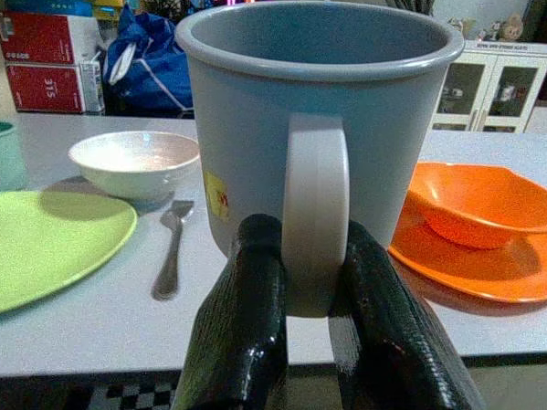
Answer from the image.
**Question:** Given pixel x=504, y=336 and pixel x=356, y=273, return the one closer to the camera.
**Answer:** pixel x=356, y=273

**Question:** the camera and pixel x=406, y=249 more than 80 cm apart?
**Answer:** no

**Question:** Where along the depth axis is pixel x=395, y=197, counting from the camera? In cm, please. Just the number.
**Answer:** 11.5

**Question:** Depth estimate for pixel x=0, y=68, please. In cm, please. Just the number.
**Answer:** 77.9

